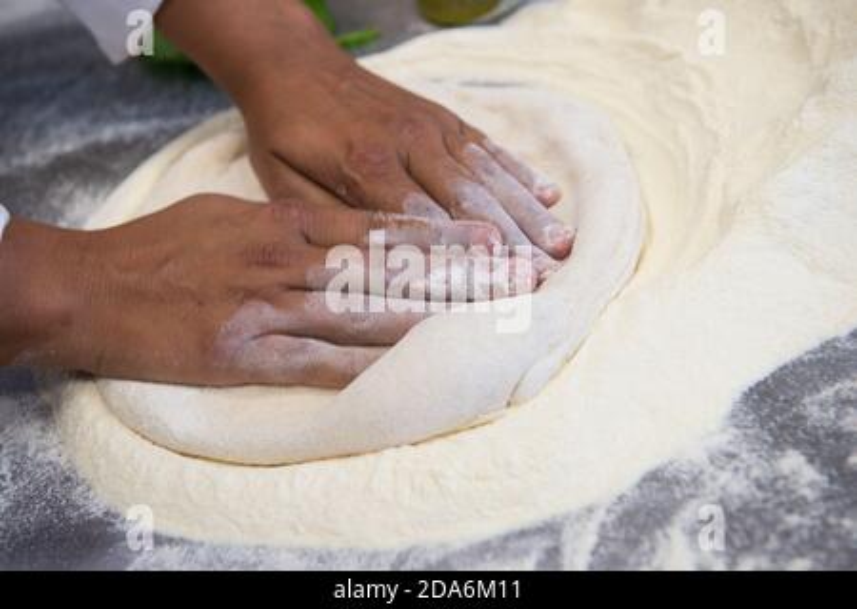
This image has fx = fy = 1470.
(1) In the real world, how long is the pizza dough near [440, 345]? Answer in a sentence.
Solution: Lengthwise, the pizza dough near [440, 345] comes in at around 0.310 metres.
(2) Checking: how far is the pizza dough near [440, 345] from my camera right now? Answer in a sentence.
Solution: The depth of the pizza dough near [440, 345] is 0.787 metres.
